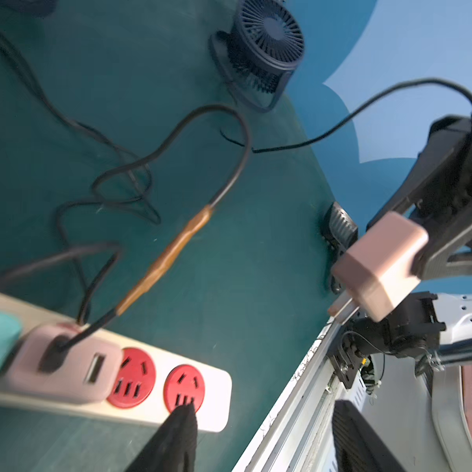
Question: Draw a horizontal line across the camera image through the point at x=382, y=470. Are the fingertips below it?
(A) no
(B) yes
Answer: (A) no

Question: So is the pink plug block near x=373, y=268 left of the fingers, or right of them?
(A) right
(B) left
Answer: (A) right

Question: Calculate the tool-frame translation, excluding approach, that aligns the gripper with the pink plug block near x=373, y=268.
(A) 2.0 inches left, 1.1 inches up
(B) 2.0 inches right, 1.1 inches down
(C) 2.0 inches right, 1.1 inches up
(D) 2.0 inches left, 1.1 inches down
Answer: (C) 2.0 inches right, 1.1 inches up

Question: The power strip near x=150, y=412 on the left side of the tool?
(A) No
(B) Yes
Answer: (B) Yes

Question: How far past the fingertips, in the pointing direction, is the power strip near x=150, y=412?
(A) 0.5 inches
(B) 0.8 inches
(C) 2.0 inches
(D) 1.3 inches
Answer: (C) 2.0 inches

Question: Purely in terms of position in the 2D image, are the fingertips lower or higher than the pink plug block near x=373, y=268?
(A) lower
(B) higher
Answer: (A) lower

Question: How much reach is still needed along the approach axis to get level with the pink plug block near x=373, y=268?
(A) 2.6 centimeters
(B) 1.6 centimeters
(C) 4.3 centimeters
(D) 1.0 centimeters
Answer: (C) 4.3 centimeters

